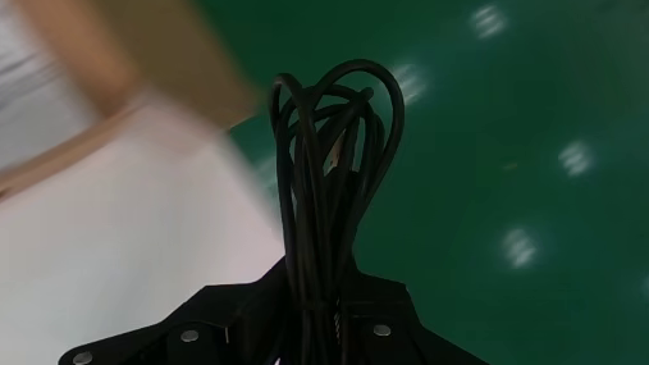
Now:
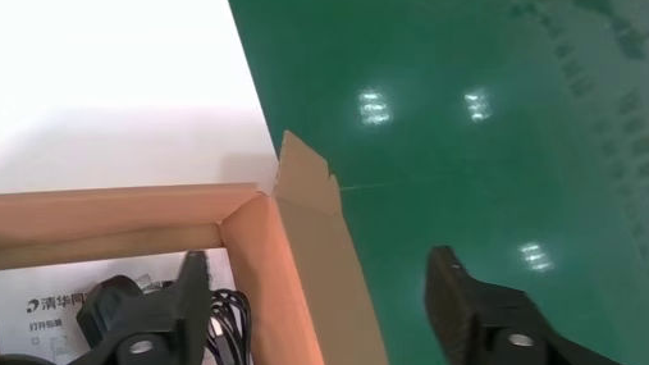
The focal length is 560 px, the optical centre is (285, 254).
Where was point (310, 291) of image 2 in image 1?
out of view
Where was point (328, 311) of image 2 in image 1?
out of view
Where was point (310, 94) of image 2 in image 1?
out of view
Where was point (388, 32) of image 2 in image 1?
out of view
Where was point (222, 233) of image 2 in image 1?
out of view
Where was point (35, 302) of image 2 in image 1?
out of view
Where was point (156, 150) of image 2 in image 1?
out of view
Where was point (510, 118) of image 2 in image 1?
out of view
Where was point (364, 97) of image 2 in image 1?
out of view
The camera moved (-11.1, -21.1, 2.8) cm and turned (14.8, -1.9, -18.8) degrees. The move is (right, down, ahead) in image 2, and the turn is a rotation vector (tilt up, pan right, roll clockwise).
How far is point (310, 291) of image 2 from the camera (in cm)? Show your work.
Same point in image 1: out of view, so can't triangulate
Estimated depth ≈ 35.7 cm
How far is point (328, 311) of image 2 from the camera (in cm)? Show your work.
Same point in image 1: out of view, so can't triangulate
Estimated depth ≈ 37.8 cm
